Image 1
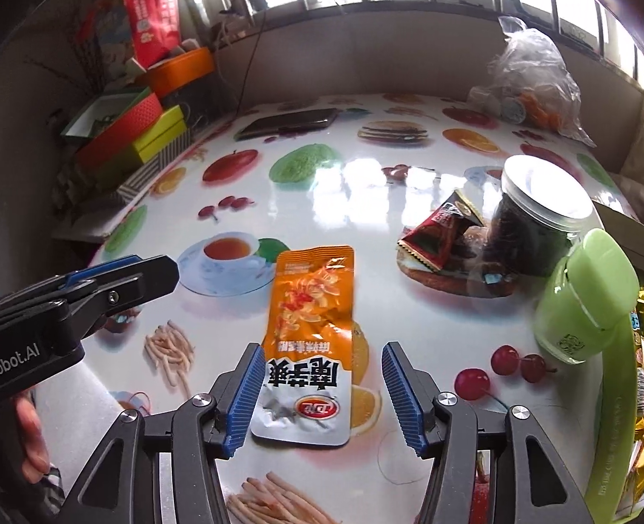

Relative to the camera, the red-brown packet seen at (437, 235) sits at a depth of 16 centimeters.
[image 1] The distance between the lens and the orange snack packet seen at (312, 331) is 14 centimeters.
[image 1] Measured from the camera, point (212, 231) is 24 centimeters away.
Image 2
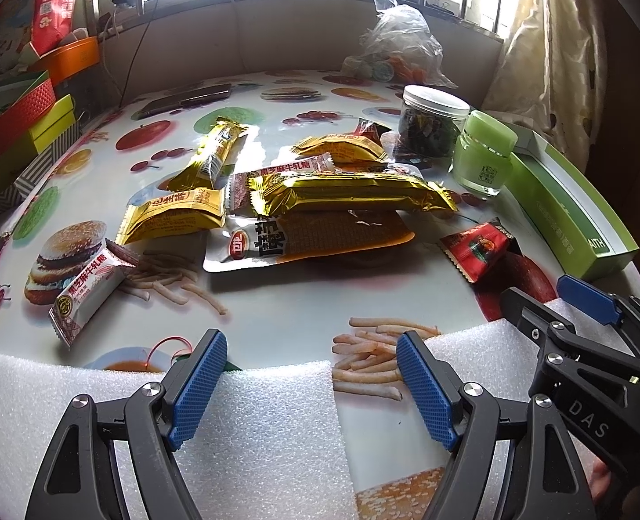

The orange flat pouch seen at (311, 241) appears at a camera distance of 15 centimeters.
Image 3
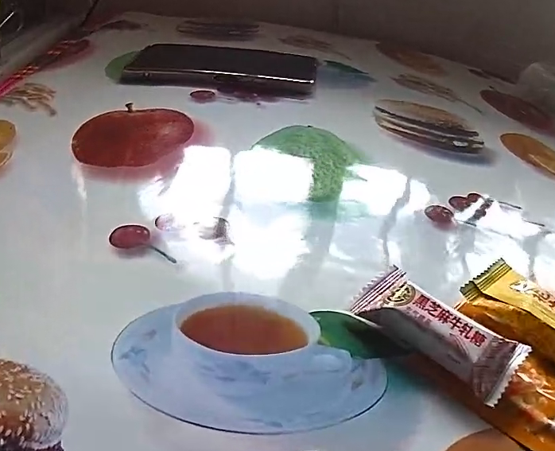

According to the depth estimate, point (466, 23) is 55 centimeters from the camera.
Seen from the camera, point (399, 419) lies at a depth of 17 centimeters.
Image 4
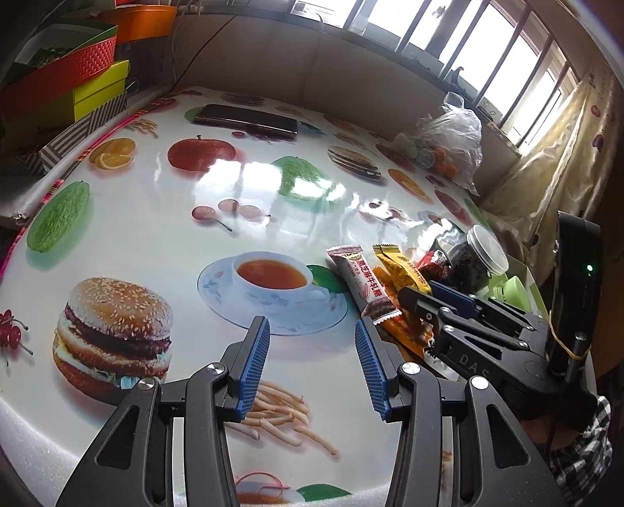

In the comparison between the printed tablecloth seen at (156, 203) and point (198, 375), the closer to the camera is point (198, 375).
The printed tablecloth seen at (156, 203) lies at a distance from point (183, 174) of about 5 centimeters.
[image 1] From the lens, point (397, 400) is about 9 centimeters away.
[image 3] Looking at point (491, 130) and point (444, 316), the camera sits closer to point (444, 316).
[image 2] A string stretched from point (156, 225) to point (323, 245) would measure 11 centimeters.
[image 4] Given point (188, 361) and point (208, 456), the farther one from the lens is point (188, 361).
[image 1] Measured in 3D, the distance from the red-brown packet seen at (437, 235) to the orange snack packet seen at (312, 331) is 10 centimeters.
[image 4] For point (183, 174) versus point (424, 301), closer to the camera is point (424, 301).
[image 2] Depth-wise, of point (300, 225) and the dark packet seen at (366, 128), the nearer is point (300, 225).
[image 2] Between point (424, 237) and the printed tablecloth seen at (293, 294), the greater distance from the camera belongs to point (424, 237).
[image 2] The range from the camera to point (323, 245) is 15 centimeters.
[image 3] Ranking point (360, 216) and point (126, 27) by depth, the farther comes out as point (126, 27).
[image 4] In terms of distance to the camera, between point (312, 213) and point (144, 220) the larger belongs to point (312, 213).
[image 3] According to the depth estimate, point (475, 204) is 30 centimeters from the camera.
